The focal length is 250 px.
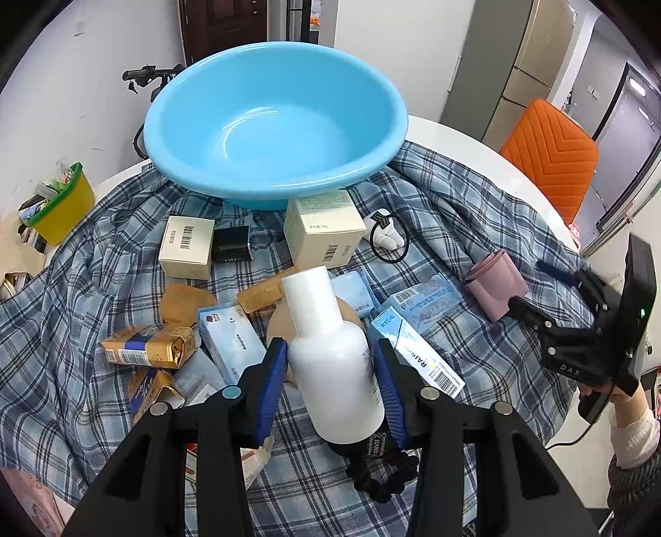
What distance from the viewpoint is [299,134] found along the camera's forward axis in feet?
1.108

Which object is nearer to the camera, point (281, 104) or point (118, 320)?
point (118, 320)

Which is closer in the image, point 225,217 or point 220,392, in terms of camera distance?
point 220,392

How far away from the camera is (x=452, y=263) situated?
0.269 meters

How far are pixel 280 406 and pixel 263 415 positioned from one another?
141mm

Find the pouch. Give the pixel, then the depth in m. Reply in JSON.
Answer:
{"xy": [498, 285], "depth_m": 0.231}

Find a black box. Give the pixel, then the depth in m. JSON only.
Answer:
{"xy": [231, 244], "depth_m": 0.242}

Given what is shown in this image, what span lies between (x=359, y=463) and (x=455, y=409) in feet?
0.432

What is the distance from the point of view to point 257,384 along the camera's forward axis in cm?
8.2

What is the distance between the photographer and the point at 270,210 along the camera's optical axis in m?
0.287

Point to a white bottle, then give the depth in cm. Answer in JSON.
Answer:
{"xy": [331, 351], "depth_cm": 10.3}

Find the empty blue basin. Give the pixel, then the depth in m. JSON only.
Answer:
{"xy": [273, 120], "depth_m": 0.338}

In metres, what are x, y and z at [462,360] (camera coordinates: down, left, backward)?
(0.077, -0.126, -0.208)

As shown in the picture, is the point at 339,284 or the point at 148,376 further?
the point at 339,284

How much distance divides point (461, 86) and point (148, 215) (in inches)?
78.89

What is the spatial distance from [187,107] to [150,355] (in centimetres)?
29.8

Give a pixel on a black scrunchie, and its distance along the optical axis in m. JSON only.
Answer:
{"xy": [380, 467], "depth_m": 0.171}

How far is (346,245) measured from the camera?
0.773 ft

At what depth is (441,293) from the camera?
227mm

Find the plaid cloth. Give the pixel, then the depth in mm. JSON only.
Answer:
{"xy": [455, 207], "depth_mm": 290}

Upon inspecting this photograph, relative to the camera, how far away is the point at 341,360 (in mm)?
102

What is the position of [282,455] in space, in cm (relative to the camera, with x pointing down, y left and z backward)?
(14.9, 4.0, -17.4)

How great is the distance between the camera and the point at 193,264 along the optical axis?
213mm
